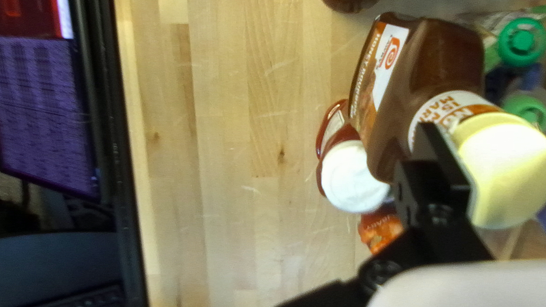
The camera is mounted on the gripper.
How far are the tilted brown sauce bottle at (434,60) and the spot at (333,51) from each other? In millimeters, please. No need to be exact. About 271 millimetres.
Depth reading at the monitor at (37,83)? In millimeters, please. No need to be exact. About 539 millimetres.
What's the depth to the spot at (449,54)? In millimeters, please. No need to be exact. About 218 millimetres.
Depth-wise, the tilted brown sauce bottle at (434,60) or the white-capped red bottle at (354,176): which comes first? The tilted brown sauce bottle.
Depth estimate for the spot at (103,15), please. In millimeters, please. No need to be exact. About 492 millimetres.
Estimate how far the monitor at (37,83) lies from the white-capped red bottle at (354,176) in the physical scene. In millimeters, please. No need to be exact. About 369 millimetres.
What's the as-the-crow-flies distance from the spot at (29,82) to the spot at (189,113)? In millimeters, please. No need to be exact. About 183 millimetres.
